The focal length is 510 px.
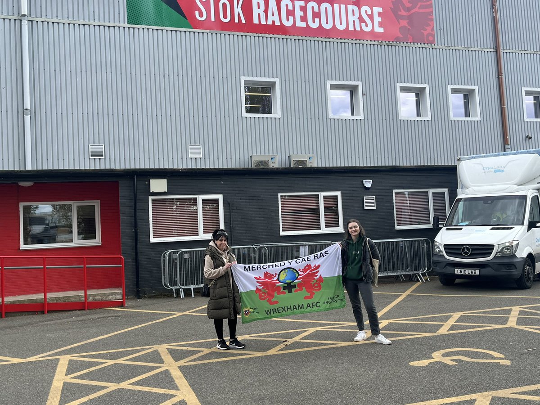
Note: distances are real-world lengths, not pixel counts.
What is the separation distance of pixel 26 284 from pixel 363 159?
9.82m

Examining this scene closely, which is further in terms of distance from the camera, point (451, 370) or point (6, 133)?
point (6, 133)

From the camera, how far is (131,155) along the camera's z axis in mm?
13320

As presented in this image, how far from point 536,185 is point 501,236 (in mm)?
1917

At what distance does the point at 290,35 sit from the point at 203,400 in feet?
39.7

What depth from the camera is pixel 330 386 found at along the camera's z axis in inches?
214

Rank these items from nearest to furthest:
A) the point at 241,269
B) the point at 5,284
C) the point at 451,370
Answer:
the point at 451,370 < the point at 241,269 < the point at 5,284

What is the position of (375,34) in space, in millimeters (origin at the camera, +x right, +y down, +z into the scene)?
(3263, -5183, 15844)

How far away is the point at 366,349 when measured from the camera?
6926 mm

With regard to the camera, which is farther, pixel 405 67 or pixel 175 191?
pixel 405 67

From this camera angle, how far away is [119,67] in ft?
44.1

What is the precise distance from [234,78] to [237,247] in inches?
191

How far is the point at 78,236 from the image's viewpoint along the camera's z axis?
14.0 meters

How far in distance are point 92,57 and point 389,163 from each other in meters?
8.93

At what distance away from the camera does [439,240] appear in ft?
40.4

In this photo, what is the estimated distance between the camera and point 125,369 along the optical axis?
637 cm

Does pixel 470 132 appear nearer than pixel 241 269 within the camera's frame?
No

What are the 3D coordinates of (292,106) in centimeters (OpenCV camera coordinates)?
(64, -278, 1481)

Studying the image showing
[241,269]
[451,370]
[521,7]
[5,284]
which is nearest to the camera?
[451,370]

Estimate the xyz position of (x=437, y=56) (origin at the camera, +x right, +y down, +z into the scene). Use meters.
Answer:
(5.37, -4.69, 16.41)

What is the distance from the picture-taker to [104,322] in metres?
9.73

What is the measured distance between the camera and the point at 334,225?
14984 mm

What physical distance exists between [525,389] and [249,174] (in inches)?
392
